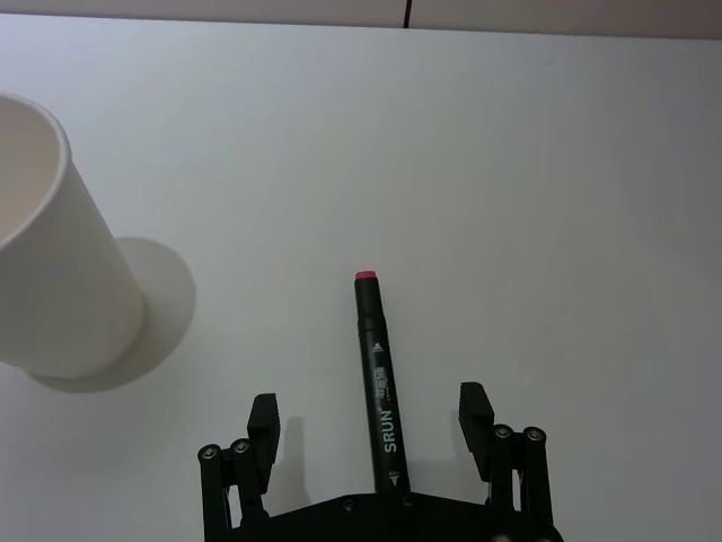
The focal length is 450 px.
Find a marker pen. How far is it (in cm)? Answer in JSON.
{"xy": [381, 403], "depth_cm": 21.6}
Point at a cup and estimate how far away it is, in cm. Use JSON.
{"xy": [71, 298], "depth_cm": 17.9}
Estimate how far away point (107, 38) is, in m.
0.38
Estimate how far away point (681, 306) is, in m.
0.27
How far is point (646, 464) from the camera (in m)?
0.23
